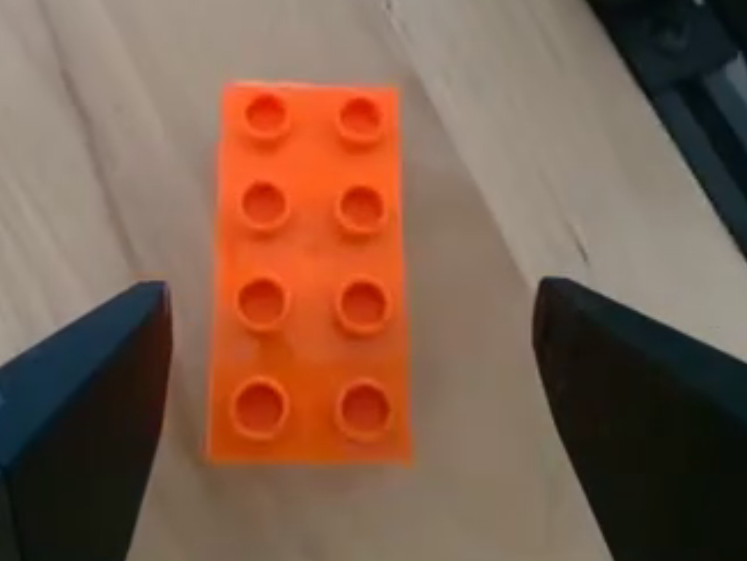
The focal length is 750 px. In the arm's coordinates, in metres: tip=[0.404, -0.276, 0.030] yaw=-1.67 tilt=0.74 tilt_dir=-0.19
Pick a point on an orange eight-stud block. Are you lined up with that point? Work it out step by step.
Orange eight-stud block: at (313, 272)
Going straight down, the gripper lands at: (344, 337)
Offset right in the picture ≈ -0.004 m
Offset up in the picture ≈ 0.010 m
Picture right, in the arm's axes = (cos(yaw), sin(yaw)) = (cos(-1.67), sin(-1.67)) = (-0.099, -0.995)
Picture up, in the arm's axes = (-sin(yaw), cos(yaw)) = (0.995, -0.099)
Move = offset right × picture right + offset up × picture up = -0.004 × (-0.099, -0.995) + 0.010 × (0.995, -0.099) = (0.010, 0.003) m
Target = tip + move = (0.404, -0.276) + (0.010, 0.003) = (0.414, -0.273) m
Distance to move = √(0.010² + 0.003²) = 0.010 m
Lined up (within 0.02 m)? 0.010 < 0.02, so yes
